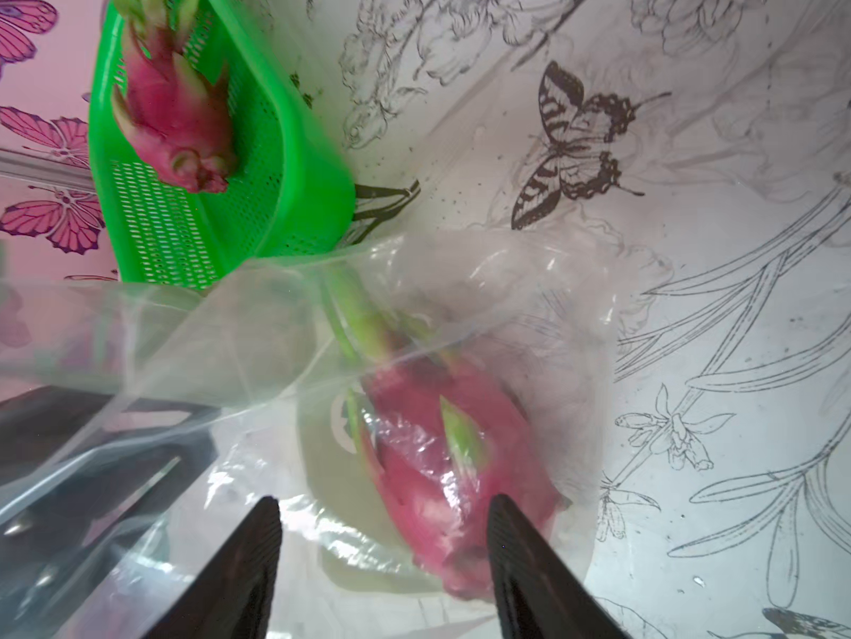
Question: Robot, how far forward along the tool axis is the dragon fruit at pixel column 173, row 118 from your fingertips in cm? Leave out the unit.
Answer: 30

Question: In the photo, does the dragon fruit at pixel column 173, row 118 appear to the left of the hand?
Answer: Yes

